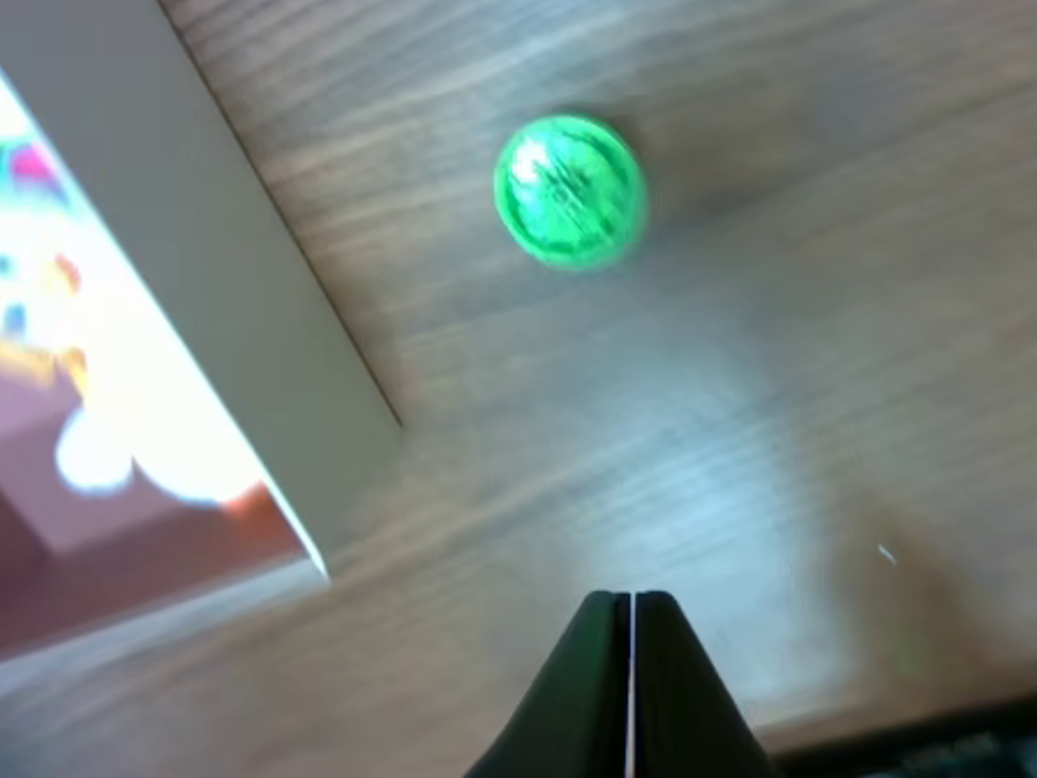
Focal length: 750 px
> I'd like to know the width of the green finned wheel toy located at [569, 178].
It measures about 0.051 m.
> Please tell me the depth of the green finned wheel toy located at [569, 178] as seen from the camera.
Approximately 0.255 m.
